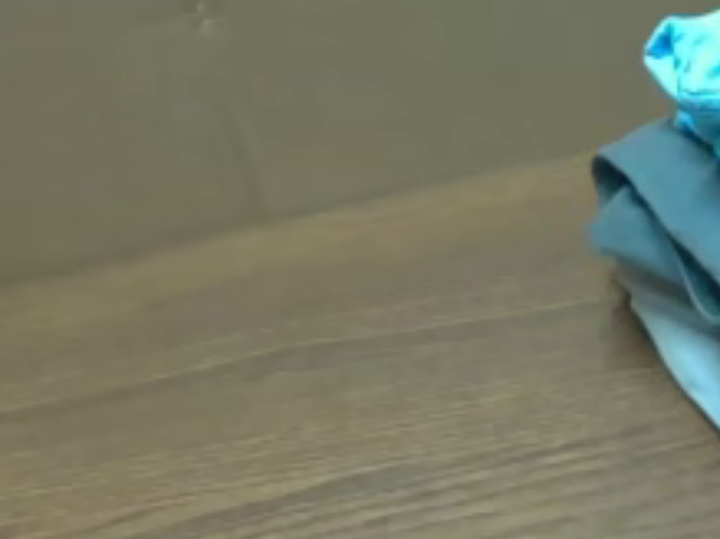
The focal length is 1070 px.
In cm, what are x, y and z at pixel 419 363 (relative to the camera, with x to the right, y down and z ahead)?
(2.5, 4.1, 47.4)

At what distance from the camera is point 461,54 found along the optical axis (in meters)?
0.594

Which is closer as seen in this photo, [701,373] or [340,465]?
[701,373]

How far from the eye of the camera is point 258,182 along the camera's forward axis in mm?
635

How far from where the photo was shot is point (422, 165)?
24.73 inches

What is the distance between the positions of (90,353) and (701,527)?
1.076 ft

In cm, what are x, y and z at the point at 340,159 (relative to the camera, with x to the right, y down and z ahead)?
(-1.3, -6.5, 62.7)

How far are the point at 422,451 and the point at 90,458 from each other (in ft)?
0.504

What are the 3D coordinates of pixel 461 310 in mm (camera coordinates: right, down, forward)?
(46, 19, 505)

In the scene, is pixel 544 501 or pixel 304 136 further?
pixel 304 136

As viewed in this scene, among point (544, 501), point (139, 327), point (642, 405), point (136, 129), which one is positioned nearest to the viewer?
point (544, 501)

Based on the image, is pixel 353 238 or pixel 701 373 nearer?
pixel 701 373

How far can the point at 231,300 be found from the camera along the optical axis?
0.573 meters

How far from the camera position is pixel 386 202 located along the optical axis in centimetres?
63.0

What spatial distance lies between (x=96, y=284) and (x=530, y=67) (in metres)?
0.283

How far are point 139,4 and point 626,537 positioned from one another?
38.3 cm

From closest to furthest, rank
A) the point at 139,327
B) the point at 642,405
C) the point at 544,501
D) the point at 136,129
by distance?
the point at 544,501 → the point at 642,405 → the point at 139,327 → the point at 136,129

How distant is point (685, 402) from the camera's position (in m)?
0.409

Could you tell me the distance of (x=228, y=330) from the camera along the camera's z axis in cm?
54.4

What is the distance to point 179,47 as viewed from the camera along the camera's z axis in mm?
591

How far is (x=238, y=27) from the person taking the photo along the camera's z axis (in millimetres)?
586

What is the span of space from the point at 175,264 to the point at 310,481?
0.243 m

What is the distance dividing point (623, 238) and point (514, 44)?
0.687 ft
